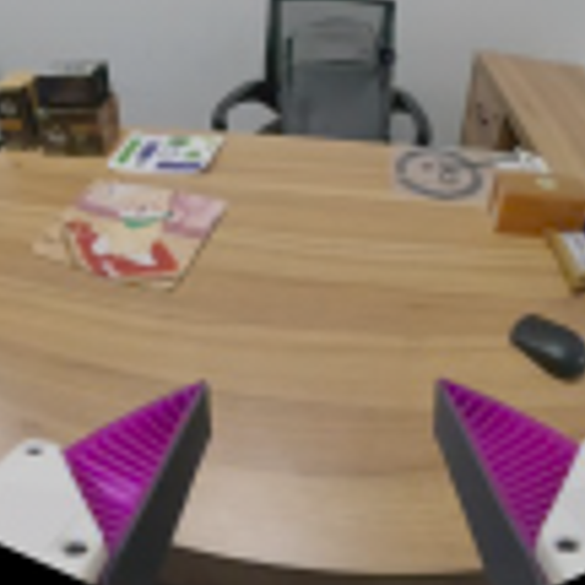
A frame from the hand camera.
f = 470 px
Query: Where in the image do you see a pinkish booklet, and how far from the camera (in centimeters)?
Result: <138, 241>, 66.7 cm
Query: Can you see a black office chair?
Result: yes
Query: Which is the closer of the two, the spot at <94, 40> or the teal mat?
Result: This image doesn't seem to have a teal mat in it.
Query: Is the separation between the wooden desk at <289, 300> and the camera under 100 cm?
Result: yes
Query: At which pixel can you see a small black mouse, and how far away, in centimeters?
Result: <549, 343>, 49.9 cm
